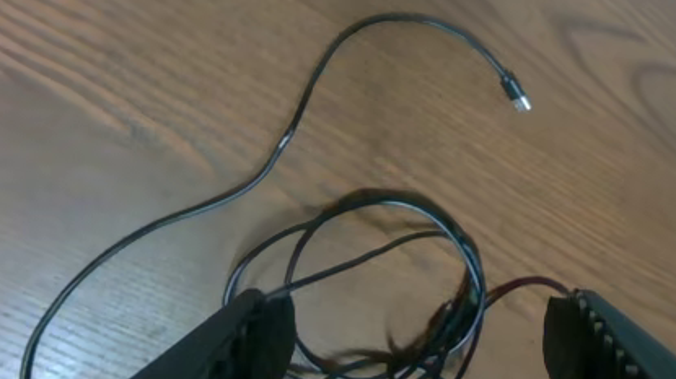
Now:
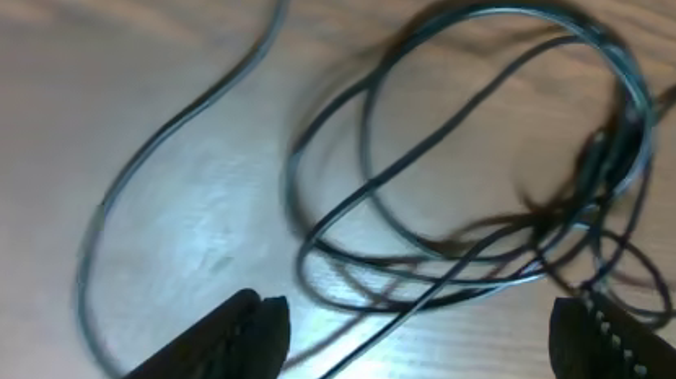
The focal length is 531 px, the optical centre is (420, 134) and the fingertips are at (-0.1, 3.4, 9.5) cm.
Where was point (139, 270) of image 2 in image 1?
[94, 320]
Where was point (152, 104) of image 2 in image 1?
[162, 201]
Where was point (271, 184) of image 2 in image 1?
[219, 280]
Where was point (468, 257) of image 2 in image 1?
[337, 373]
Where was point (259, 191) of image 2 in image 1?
[208, 283]
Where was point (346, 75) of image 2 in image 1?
[294, 219]
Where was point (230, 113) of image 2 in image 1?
[212, 221]
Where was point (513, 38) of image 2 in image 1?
[405, 224]
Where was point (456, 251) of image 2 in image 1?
[331, 367]
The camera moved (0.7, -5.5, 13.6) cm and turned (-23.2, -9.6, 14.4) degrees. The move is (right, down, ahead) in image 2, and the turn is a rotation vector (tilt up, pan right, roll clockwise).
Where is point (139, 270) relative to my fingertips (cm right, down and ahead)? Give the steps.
Same point in image 1: (94, 320)
Lens distortion: small
Corrected for the turn = (94, 320) rotated by (23.2, 9.6, -14.4) degrees = (247, 148)
Parallax in y = 148 - 270 = -122 px
Pixels from centre = 148 - 134 = 14 px
Depth = (focal length × move down - pixels from centre × move ahead) / parallax = (531 × (-5.5) - 14 × 13.6) / (-122) = (-2920.5 - 190.4) / (-122) = -3110.9 / (-122) = 25.5 cm
Right of the camera ≈ -13.7 cm
Down from the camera ≈ 6.6 cm
From the fingertips = (right, down, depth) - fingertips = (-13.7, 6.6, 25.5) - (-0.1, 3.4, 9.5) = (-13.6, 3.2, 16.0) cm
If I closed now, would that point be between the fingertips? no
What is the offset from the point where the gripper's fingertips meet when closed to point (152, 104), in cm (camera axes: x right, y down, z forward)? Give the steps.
Same point in image 1: (162, 201)
Lens distortion: small
Corrected for the turn = (162, 201) rotated by (23.2, 9.6, -14.4) degrees = (259, 36)
Parallax in x = 259 - 152 = 107 px
Pixels from centre = 259 - 420 = -161 px
Depth = (focal length × move right - pixels from centre × move ahead) / parallax = (531 × 0.7 - (-161) × 13.6) / 107 = (371.7 - (-2189.6)) / 107 = 2561.3 / 107 = 23.9 cm
Right of the camera = (x - centre x) × depth / focal length = (152 - 420) × 23.9 / 531 = -12.1 cm
Down from the camera = (y - centre y) × depth / focal length = (104 - 134) × 23.9 / 531 = -1.4 cm
From the fingertips = (right, down, depth) - fingertips = (-12.1, -1.4, 23.9) - (-0.1, 3.4, 9.5) = (-12.0, -4.8, 14.4) cm
If I closed now, would that point be between the fingertips? no
